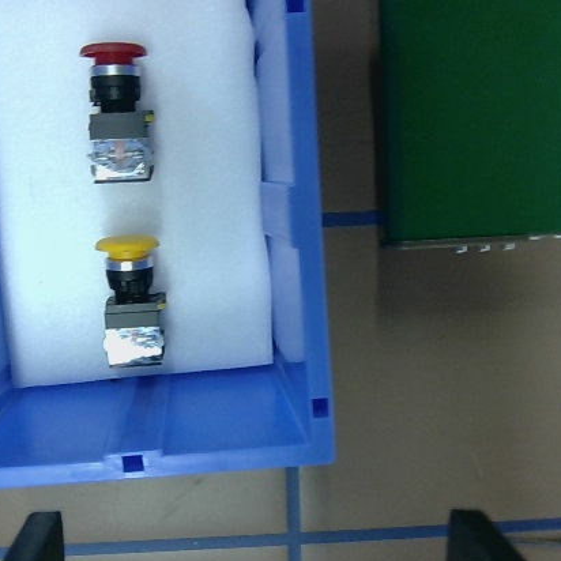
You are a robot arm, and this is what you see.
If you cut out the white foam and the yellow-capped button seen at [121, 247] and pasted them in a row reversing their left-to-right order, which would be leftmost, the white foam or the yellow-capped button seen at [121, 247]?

The yellow-capped button.

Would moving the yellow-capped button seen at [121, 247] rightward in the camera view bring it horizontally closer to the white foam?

No.

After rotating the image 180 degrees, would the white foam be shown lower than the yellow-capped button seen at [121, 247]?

Yes.

